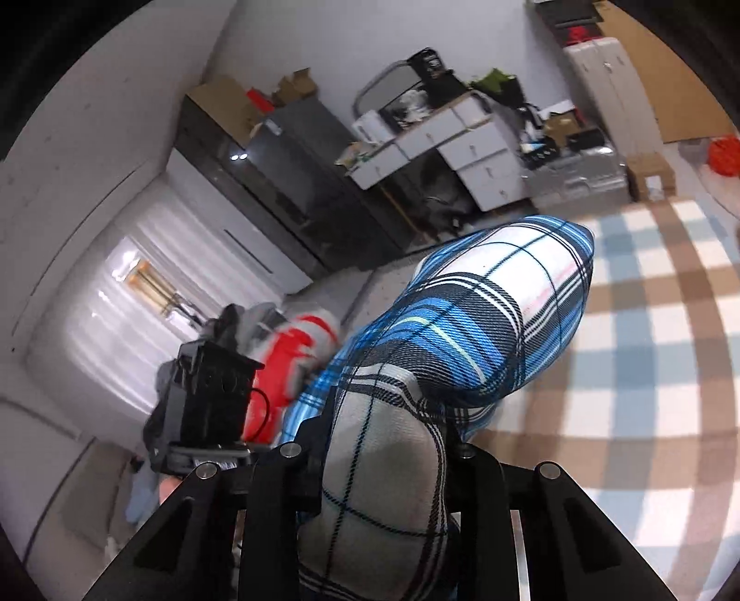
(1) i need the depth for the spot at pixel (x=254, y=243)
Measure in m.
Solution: 2.592 m
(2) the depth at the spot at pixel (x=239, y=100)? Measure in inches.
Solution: 64.4 in
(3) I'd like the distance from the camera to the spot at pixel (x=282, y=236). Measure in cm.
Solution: 238.6 cm
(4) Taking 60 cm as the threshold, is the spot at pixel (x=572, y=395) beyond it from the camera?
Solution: no
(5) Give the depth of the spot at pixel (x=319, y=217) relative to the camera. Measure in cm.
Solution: 197.3 cm
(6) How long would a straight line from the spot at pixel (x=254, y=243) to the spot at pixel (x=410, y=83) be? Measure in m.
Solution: 2.050 m
